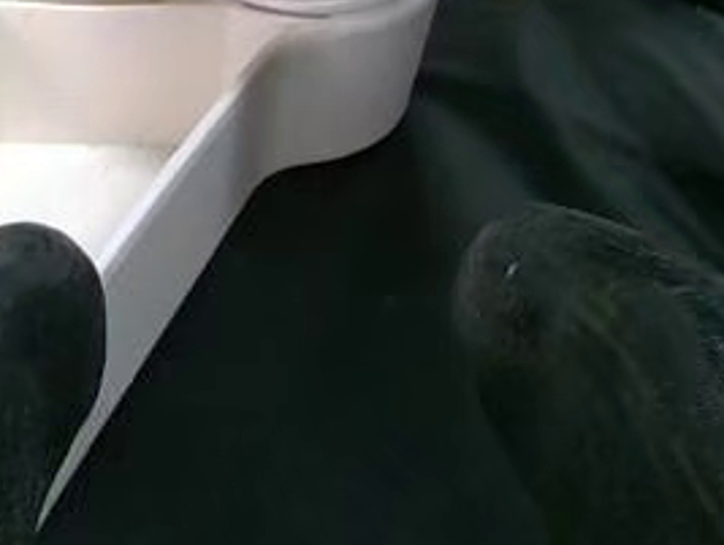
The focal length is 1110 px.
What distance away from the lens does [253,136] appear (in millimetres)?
191

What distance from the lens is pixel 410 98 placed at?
0.740 ft

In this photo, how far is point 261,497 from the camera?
156 millimetres

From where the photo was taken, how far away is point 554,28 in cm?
25.0

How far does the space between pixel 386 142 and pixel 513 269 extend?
0.124 metres

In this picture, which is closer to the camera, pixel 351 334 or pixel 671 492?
pixel 671 492

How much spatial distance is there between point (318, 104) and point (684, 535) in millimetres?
138

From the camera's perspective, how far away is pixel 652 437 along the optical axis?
0.072 m

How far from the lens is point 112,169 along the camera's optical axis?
192mm

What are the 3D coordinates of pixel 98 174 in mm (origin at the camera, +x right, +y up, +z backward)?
(-47, 17, -192)

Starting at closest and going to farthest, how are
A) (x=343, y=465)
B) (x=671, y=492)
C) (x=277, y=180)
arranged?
(x=671, y=492) < (x=343, y=465) < (x=277, y=180)

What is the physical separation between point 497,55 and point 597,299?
16.6 cm

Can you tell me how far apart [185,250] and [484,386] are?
87 millimetres

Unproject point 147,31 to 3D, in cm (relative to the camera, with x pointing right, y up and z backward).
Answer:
(-3.6, 4.1, -18.3)

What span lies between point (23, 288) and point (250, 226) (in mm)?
110

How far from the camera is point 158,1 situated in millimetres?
198

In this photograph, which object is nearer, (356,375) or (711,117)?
(356,375)

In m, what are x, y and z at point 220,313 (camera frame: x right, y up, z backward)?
(-0.023, -0.007, -0.178)

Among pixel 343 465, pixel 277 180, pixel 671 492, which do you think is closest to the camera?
pixel 671 492

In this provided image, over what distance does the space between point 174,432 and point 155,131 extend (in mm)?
60

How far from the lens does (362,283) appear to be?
0.617ft

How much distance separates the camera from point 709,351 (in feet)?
0.242

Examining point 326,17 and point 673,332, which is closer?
point 673,332
